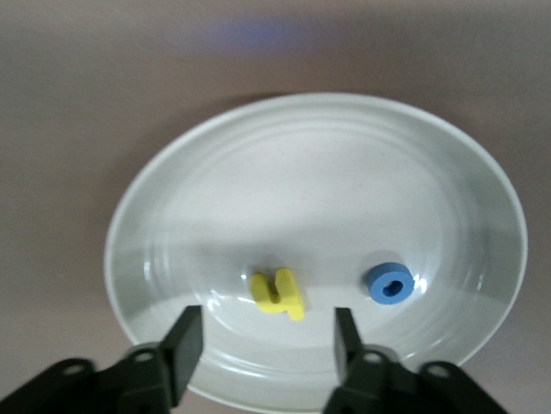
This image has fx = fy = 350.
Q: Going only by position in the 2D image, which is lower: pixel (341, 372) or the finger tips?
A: Pixel (341, 372) is lower in the 2D image.
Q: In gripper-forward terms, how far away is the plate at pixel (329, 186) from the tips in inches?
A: Around 0.4 inches to go.
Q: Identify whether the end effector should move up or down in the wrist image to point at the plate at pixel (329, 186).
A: Up, in the camera frame.
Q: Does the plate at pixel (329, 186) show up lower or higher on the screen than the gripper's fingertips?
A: In the image, the plate at pixel (329, 186) appears higher than the gripper's fingertips.
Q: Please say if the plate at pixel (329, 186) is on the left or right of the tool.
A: For the plate at pixel (329, 186), it's right.
